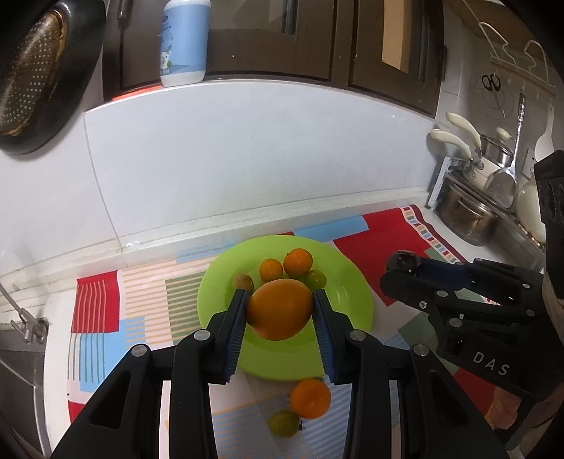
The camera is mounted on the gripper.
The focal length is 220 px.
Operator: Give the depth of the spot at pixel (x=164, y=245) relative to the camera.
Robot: 28.4 centimetres
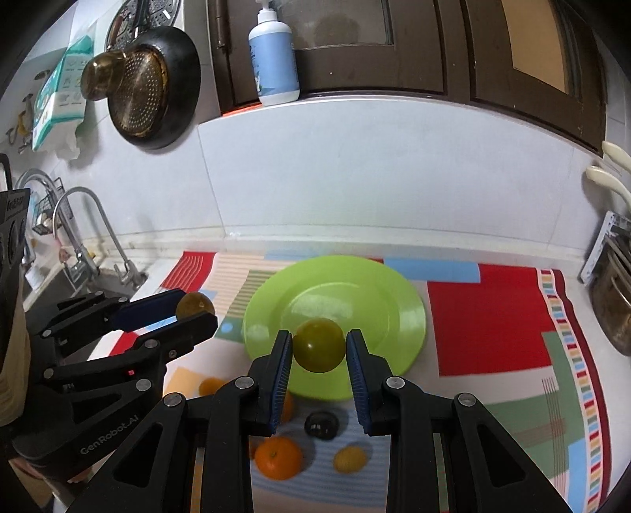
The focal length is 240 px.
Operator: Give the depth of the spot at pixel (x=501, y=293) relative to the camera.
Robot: 28.8 centimetres
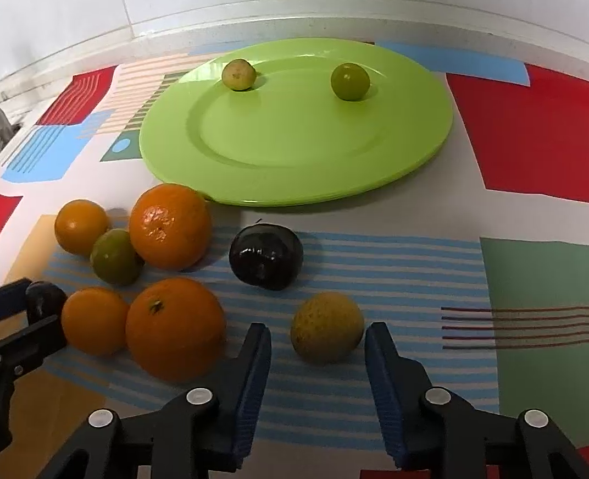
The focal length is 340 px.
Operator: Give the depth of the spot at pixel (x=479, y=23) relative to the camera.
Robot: 24.7 centimetres
